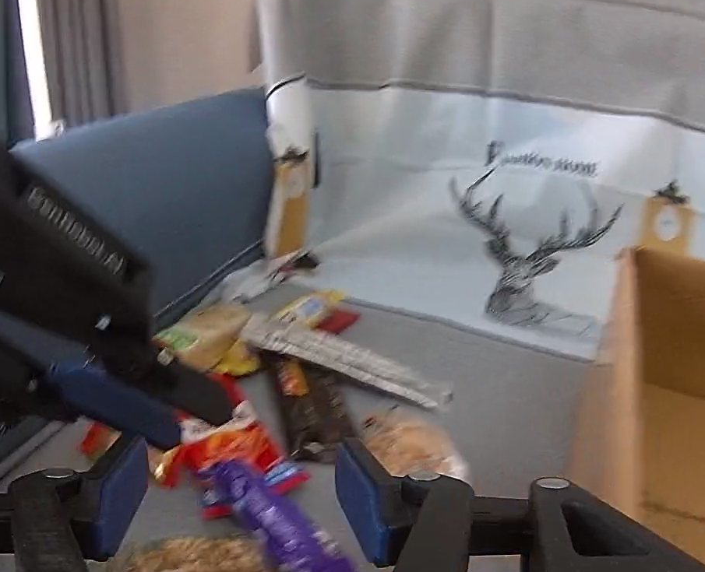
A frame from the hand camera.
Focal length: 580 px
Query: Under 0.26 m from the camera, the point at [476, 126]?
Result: No.
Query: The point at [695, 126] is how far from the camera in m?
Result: 0.538
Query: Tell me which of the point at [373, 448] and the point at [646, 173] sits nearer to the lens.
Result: point at [373, 448]
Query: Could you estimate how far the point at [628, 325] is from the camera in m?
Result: 0.269
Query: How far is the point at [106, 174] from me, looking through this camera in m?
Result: 0.400
